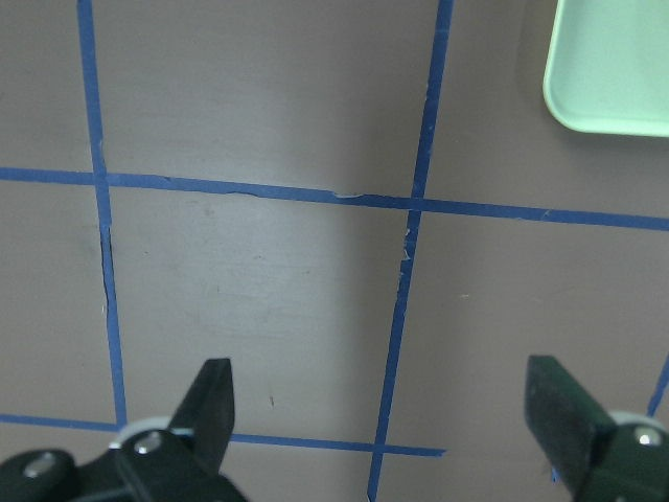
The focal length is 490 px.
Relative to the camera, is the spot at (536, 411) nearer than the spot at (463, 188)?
Yes

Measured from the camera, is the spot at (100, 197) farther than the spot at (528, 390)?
Yes

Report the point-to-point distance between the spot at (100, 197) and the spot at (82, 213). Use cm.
2.2

